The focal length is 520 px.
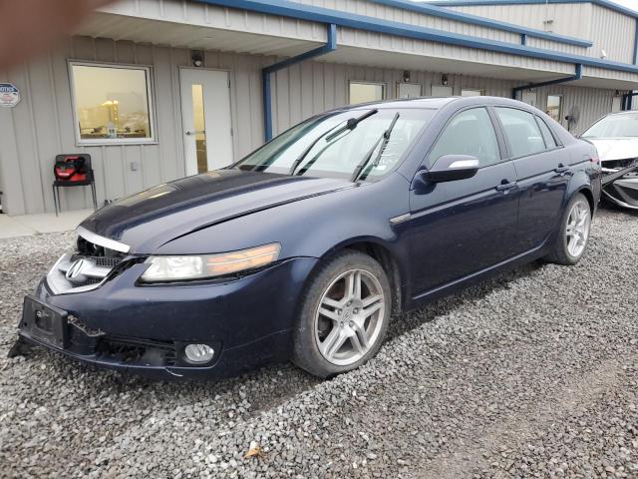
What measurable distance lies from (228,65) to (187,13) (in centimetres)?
252

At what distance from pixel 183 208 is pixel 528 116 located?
3.05 meters

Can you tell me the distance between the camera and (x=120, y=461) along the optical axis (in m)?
2.15

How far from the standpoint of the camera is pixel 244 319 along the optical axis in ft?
7.85

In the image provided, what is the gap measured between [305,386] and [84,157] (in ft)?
20.5

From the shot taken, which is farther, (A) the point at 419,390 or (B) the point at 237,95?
(B) the point at 237,95

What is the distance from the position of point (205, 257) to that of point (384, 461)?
46.2 inches

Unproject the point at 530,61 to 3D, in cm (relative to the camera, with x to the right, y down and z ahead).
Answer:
(498, -418, 1220)

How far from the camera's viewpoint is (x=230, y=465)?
2.12 metres

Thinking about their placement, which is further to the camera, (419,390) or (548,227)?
(548,227)

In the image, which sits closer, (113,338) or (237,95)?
(113,338)

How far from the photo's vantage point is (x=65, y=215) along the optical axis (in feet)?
24.8

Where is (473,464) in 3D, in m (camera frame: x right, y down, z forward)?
(0.64, 0.93, 2.15)

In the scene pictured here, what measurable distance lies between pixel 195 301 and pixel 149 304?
0.21 meters

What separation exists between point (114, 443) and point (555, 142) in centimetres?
410

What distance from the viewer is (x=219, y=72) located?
9000 millimetres

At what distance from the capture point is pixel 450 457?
2199mm

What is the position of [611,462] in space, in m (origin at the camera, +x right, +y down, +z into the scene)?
(1.20, 0.91, 2.13)

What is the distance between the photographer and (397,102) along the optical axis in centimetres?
383

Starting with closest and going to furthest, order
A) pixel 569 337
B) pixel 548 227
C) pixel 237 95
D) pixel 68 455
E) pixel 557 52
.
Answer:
pixel 68 455
pixel 569 337
pixel 548 227
pixel 237 95
pixel 557 52

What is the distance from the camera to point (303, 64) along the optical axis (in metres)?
10.2

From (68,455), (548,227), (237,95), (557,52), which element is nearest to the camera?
(68,455)

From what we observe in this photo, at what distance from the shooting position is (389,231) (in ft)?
9.64
